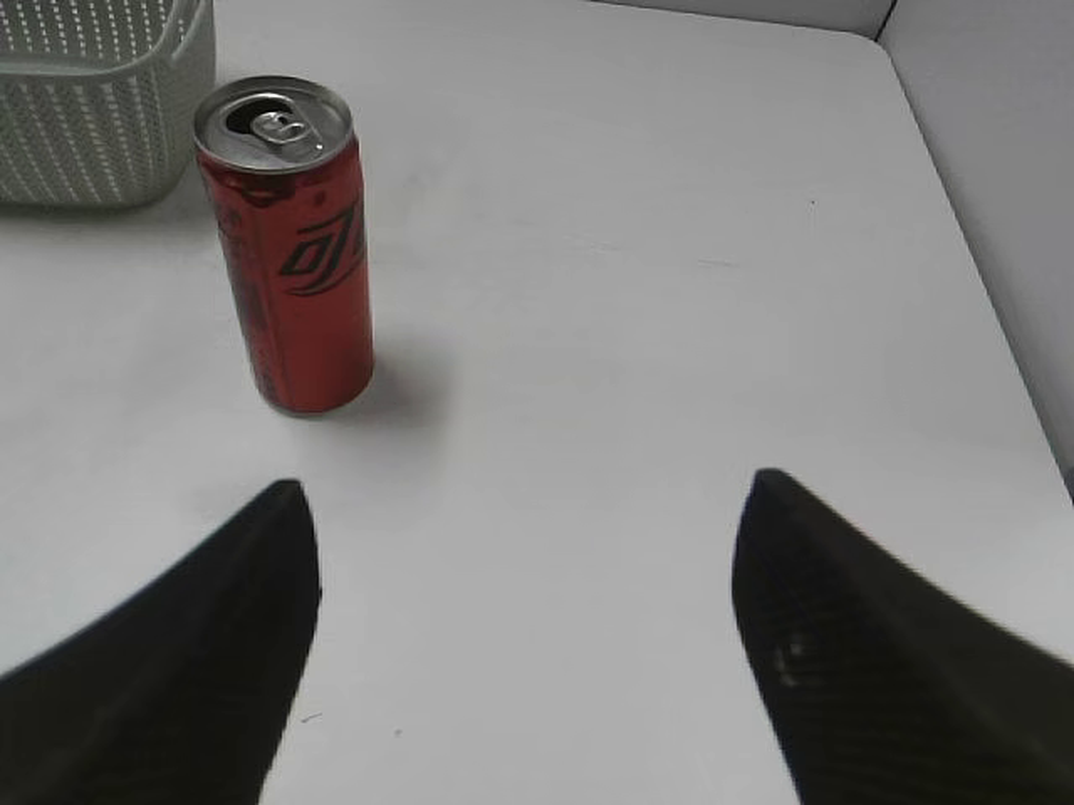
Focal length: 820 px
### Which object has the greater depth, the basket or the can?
The basket.

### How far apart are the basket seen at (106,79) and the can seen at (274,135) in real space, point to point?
14.2 centimetres.

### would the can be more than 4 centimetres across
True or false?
True.

